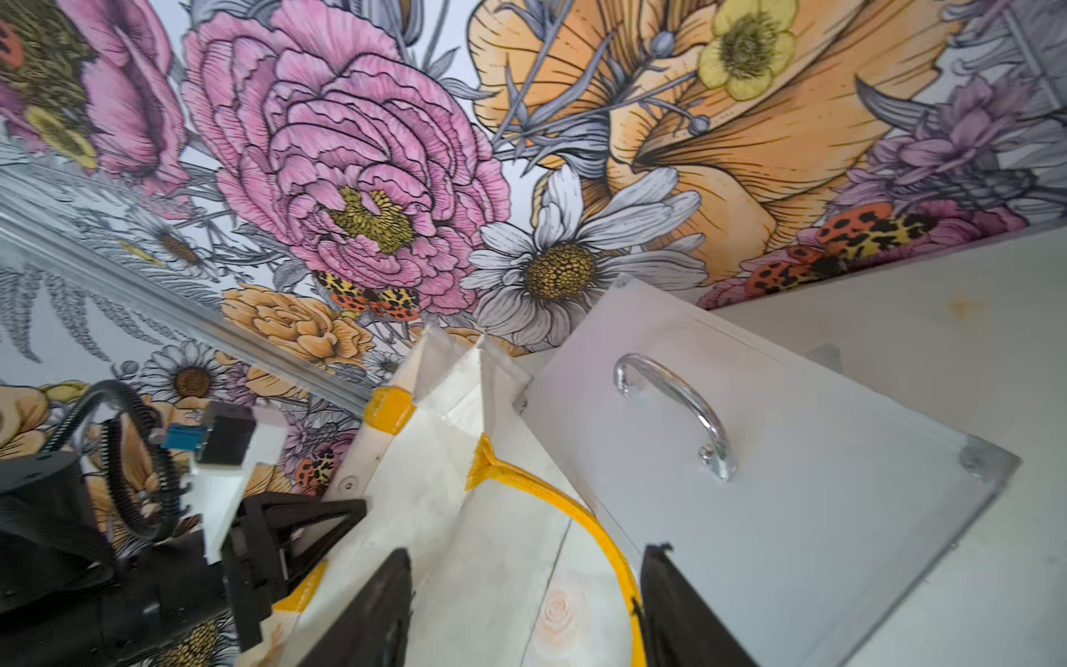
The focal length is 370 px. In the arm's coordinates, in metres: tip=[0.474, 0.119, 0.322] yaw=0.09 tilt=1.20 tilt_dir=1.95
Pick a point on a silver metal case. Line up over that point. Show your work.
Silver metal case: at (809, 491)
Spot straight below the gripper: (705, 607)
Error right in the picture ≈ 0.066 m
Error up in the picture ≈ 0.047 m
Picture right, in the arm's axes = (cos(yaw), sin(yaw)) = (cos(0.09), sin(0.09)) = (0.996, 0.090)
Picture up, in the arm's axes = (-sin(yaw), cos(yaw)) = (-0.090, 0.996)
Move = error right × picture right + error up × picture up = 0.066 × (0.996, 0.090) + 0.047 × (-0.090, 0.996) = (0.062, 0.053) m
Goal = tip + move = (0.474, 0.119) + (0.062, 0.053) = (0.536, 0.172) m
Distance to move = √(0.062² + 0.053²) = 0.082 m
Already lined up (within 0.02 m)? 0.082 ≥ 0.02, so no
